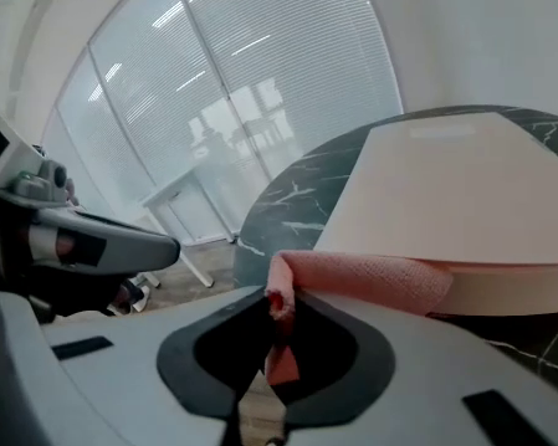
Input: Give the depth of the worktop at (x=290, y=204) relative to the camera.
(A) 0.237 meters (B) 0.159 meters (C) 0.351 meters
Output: (C) 0.351 meters
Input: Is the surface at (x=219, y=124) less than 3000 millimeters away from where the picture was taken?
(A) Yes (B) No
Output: (A) Yes
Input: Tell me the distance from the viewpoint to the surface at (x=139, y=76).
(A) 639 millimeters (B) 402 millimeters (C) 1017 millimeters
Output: (C) 1017 millimeters
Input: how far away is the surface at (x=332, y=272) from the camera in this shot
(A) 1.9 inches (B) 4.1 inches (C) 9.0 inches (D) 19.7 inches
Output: (B) 4.1 inches
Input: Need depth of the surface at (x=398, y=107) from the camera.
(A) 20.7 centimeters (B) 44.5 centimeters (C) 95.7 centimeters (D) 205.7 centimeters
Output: (C) 95.7 centimeters
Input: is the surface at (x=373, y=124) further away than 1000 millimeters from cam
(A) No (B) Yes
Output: (A) No
